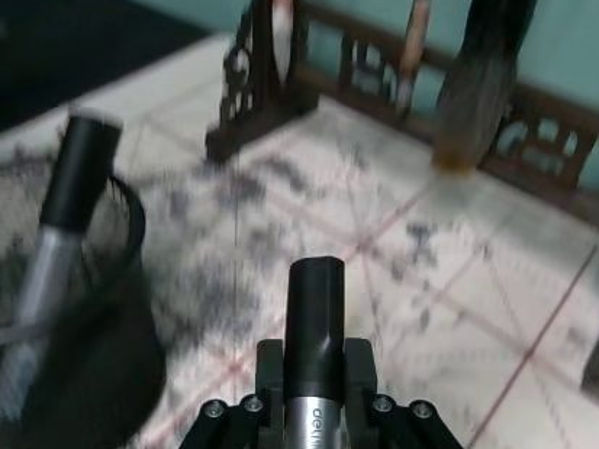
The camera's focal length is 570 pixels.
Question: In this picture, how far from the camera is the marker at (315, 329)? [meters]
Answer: 0.166 m

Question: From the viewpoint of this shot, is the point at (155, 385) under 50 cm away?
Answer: Yep

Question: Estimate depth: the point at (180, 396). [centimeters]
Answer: 26.3 cm

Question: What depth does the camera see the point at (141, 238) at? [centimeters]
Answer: 20.1 cm

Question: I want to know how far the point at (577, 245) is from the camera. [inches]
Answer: 13.3 in

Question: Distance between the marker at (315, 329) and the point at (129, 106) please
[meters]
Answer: 0.321 m

